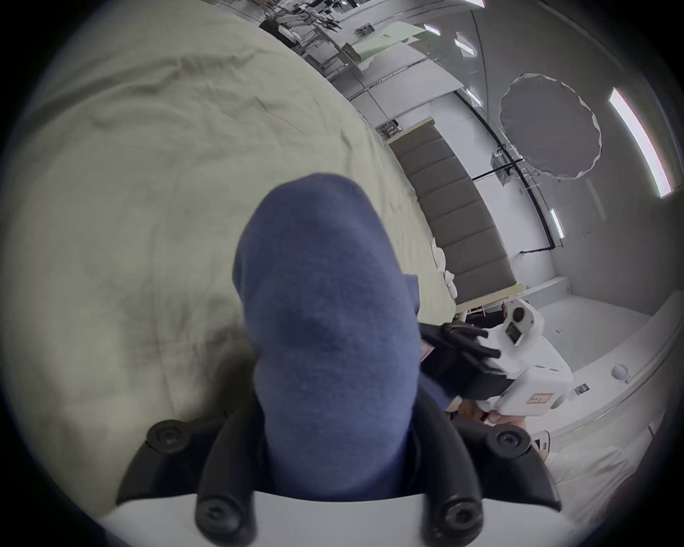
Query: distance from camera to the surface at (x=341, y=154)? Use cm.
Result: roughly 27.5 cm
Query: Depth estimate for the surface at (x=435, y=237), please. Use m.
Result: roughly 1.011 m
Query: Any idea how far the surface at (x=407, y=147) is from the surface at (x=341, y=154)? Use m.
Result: roughly 1.111 m
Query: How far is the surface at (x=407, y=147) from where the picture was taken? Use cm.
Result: roughly 109.1 cm
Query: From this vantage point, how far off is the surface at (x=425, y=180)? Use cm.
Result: roughly 103.0 cm
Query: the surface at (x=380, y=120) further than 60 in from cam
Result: yes
